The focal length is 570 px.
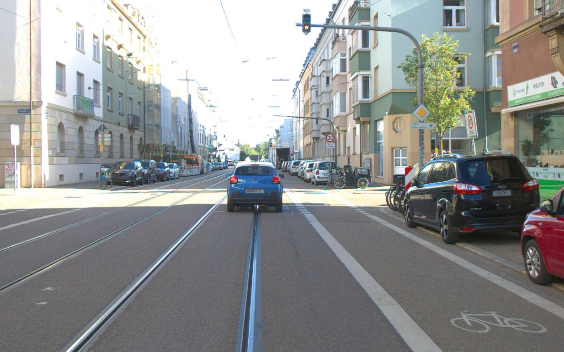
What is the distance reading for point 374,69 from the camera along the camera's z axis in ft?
125

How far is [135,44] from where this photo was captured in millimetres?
56554

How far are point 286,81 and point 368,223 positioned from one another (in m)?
40.1

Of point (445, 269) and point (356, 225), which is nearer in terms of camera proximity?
point (445, 269)

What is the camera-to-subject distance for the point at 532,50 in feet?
52.8

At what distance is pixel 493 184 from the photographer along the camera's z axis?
10202 mm

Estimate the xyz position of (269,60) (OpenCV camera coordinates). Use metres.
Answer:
(-0.55, -4.78, 24.71)

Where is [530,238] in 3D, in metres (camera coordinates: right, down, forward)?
(3.43, 0.83, 8.01)

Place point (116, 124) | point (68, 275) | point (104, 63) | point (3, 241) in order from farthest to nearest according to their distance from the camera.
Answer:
point (116, 124) → point (104, 63) → point (3, 241) → point (68, 275)

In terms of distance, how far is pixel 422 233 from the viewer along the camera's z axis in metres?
12.9

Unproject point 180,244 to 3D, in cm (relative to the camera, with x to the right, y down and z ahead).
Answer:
(-191, 124, 1083)

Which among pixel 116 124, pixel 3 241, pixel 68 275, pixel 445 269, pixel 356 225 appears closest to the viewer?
pixel 68 275

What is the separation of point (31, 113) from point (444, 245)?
27788mm

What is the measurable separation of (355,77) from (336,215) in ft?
83.9

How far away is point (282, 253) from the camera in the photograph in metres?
9.67

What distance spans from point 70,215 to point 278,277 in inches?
456

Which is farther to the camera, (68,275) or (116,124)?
(116,124)

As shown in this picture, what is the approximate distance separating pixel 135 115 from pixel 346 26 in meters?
42.0

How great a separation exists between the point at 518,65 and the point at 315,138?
5712 centimetres

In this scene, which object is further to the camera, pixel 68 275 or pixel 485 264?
pixel 485 264

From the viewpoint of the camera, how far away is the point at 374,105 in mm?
38217

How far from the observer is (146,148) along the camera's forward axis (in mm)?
60562

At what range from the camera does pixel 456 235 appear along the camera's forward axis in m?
11.1
